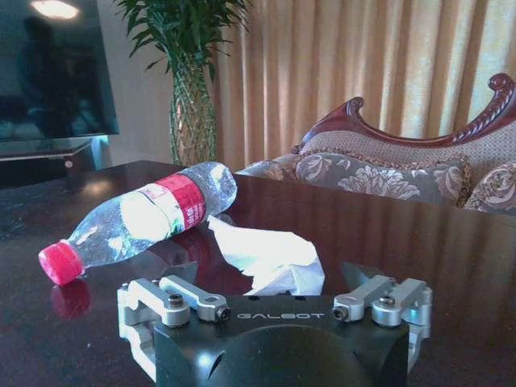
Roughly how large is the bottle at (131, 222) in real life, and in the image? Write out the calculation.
Real span ≈ 20.4 cm
Opposite edges: (42, 266), (231, 174)
Span in pixels = √((231 − 42)² + (266 − 174)²) = 210 px
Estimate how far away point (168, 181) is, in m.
0.32
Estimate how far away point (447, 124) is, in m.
1.79
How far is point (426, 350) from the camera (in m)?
0.18
